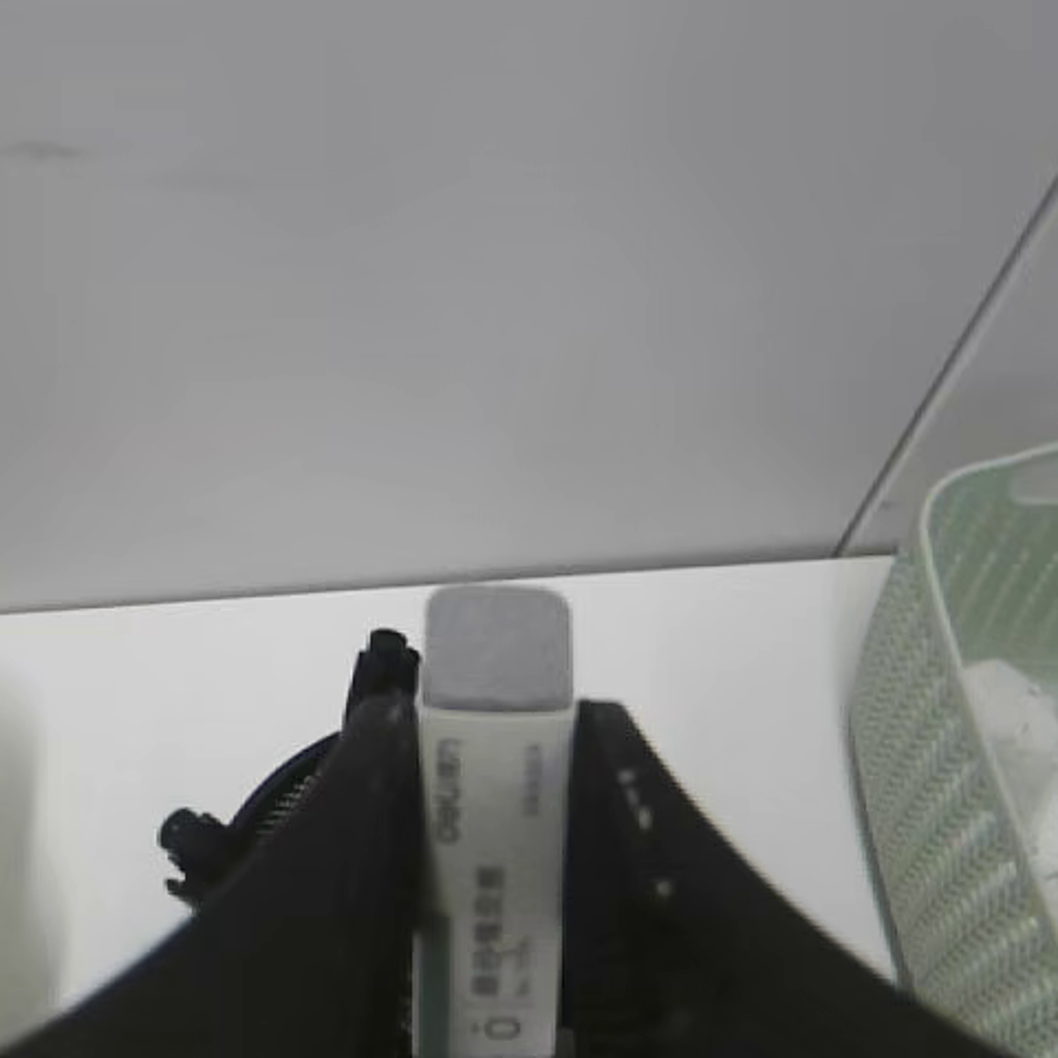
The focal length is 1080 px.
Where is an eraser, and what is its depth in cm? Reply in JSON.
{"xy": [494, 827], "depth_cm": 9.8}
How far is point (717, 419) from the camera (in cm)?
31.9
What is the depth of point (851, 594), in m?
0.369
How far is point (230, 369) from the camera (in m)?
0.275
